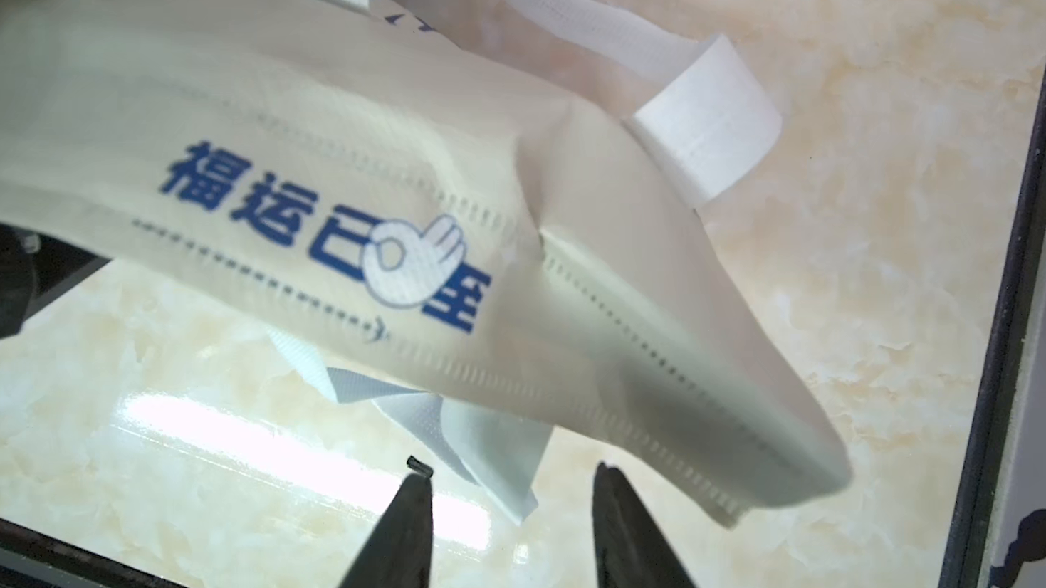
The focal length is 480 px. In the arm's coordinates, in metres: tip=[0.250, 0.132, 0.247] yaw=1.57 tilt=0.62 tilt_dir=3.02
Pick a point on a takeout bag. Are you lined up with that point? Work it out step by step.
Takeout bag: at (378, 187)
Where the gripper would land if it went straight down: (485, 362)
Offset right in the image ≈ -0.025 m
Offset up in the image ≈ 0.053 m
Image right, in the arm's axes = (cos(yaw), sin(yaw)) = (cos(1.57), sin(1.57)) = (0.001, 1.000)
Image up, in the arm's axes = (-sin(yaw), cos(yaw)) = (-1.000, 0.001)
Move = offset right × image right + offset up × image up = -0.025 × (0.001, 1.000) + 0.053 × (-1.000, 0.001) = (-0.053, -0.025) m
Target = tip + move = (0.250, 0.132) + (-0.053, -0.025) = (0.197, 0.107) m
Distance to move = √((-0.053)² + (-0.025)²) = 0.059 m
Lined up (within 0.02 m)? 0.059 ≥ 0.02, so no
